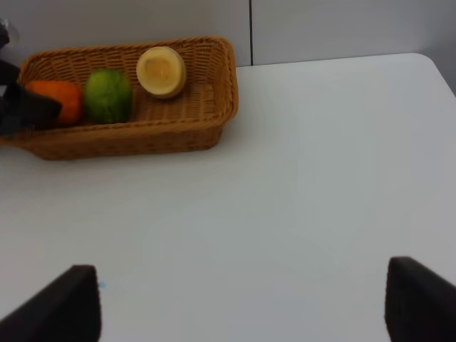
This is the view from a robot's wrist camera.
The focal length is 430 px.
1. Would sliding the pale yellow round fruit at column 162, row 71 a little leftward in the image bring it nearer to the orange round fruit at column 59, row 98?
Yes.
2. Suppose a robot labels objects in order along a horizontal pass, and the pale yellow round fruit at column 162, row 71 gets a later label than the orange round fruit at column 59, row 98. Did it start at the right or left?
Left.
